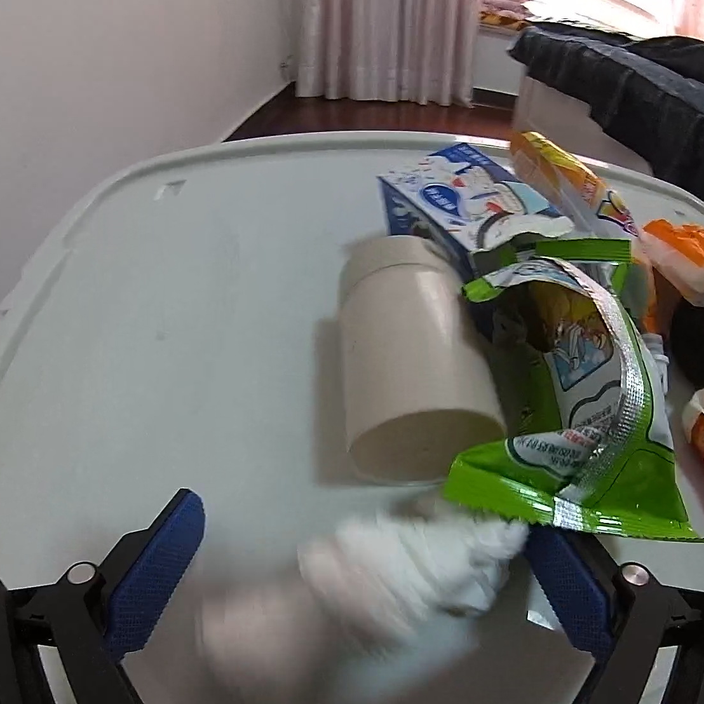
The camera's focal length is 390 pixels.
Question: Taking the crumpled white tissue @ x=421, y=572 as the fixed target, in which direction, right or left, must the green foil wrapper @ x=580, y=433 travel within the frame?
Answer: Left

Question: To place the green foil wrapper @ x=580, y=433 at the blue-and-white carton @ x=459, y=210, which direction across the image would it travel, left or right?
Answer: Left

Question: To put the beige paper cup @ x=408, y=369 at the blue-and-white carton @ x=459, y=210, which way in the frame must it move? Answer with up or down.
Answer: Up

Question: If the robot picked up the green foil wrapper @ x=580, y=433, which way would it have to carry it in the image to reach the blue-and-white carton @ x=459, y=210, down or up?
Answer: Up

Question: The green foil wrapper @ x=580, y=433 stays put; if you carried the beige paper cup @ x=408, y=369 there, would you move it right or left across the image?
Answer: Right

